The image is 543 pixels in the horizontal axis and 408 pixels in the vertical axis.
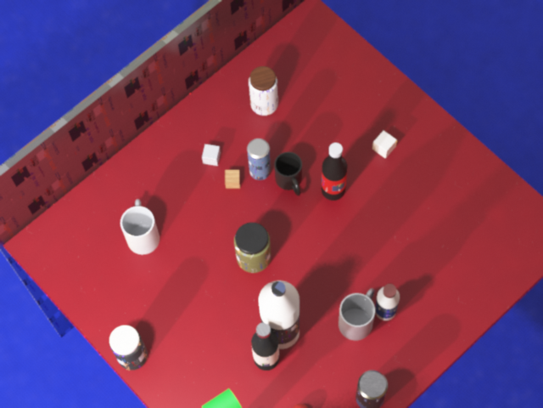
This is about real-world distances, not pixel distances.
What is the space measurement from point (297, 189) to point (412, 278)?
350mm

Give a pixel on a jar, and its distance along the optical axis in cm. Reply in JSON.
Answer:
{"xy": [263, 90], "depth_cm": 277.4}

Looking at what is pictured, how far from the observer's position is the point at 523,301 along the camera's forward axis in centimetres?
349.5

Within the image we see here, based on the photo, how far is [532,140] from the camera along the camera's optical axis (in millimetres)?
3710

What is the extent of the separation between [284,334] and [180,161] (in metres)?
0.567

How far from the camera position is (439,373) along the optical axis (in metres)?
2.617

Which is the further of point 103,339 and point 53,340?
point 53,340

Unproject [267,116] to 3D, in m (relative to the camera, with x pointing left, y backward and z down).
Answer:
(0.010, -2.892, -0.223)

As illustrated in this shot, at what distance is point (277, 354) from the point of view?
2556 mm

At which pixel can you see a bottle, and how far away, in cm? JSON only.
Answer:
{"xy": [265, 348], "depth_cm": 248.6}

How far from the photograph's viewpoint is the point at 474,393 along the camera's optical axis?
11.105 ft

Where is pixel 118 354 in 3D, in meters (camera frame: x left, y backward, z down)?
(0.343, -2.528, 0.337)

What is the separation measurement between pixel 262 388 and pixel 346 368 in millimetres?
200

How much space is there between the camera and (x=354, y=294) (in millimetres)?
2585

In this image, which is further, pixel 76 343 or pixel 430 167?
pixel 76 343

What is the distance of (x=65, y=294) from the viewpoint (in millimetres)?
2717

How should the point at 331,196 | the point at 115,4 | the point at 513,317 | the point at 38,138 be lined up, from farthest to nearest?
1. the point at 115,4
2. the point at 513,317
3. the point at 331,196
4. the point at 38,138

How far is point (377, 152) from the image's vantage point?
2.840 m

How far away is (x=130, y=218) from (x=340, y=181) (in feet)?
1.684
